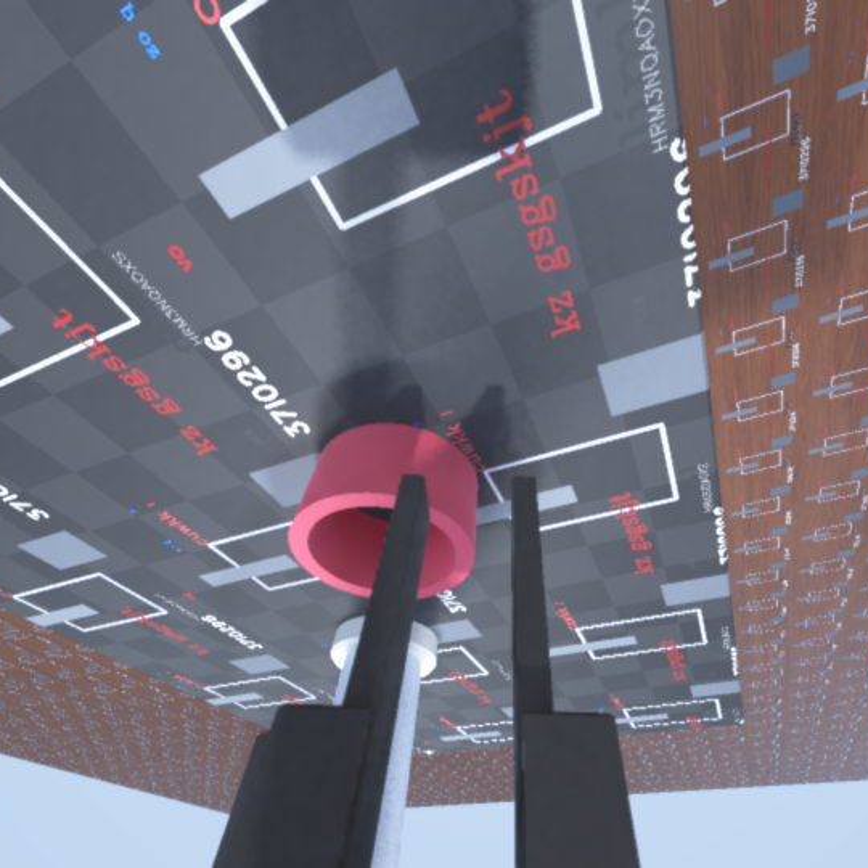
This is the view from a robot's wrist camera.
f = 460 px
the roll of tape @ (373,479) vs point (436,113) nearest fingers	The roll of tape
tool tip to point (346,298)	4.1 inches
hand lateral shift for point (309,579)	5.2 inches left
